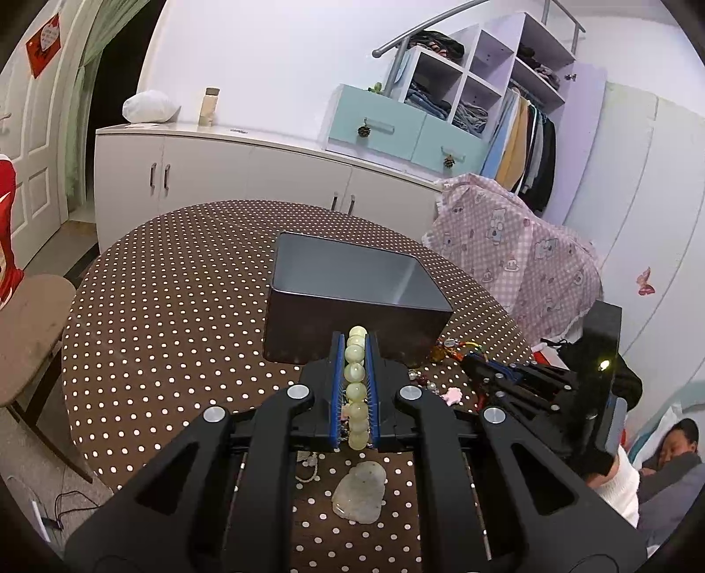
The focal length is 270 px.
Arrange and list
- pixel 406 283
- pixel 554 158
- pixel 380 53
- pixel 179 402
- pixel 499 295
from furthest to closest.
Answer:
pixel 554 158
pixel 380 53
pixel 499 295
pixel 406 283
pixel 179 402

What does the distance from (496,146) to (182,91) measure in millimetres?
1627

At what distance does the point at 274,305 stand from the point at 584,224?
158.2 cm

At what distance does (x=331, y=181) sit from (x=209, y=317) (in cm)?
87.1

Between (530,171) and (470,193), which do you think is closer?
(470,193)

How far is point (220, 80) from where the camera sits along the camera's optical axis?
1009 mm

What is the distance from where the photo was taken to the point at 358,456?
147 millimetres

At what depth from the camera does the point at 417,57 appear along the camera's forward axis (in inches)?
34.18

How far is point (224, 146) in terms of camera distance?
83.5 centimetres

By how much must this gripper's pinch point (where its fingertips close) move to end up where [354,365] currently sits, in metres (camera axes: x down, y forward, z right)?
(0.005, -0.017, 0.000)

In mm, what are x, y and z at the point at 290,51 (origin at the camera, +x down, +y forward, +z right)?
(-1108, 1004, -323)

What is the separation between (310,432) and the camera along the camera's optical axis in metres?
0.061

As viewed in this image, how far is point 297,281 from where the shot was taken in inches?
7.04

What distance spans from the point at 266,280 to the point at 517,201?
123.9 cm

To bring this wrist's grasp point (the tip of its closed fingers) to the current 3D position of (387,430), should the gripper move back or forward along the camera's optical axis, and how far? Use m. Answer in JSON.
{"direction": "back", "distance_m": 0.070}

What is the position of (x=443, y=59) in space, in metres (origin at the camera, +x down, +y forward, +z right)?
(-0.934, 0.875, 0.392)

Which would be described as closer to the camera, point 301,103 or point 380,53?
point 380,53

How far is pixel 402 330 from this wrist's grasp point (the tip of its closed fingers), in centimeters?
8.1

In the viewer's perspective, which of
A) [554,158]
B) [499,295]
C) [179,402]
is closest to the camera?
[179,402]

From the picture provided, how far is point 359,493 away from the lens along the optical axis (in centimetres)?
11.6

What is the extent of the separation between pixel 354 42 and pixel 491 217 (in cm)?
110.5

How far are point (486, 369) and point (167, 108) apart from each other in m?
1.537

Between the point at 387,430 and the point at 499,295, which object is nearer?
the point at 387,430

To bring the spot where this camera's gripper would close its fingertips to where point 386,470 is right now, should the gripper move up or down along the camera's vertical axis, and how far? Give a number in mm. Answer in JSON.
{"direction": "down", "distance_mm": 94}

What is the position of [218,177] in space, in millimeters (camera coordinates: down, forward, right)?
(-357, 887, -509)

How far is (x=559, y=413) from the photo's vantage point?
0.136 meters

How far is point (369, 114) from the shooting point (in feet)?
3.147
